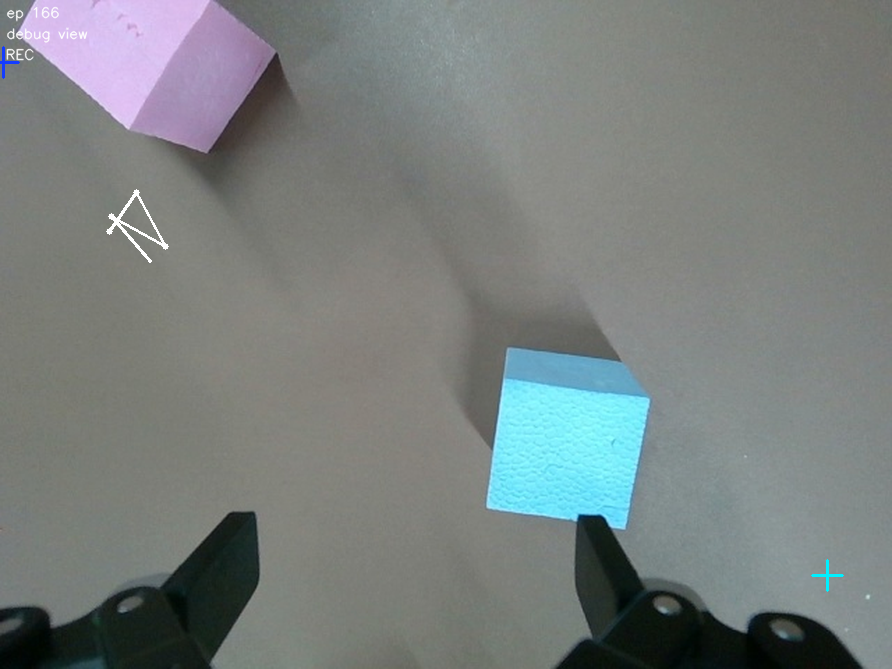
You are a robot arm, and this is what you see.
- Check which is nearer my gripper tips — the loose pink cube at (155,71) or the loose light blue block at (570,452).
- the loose light blue block
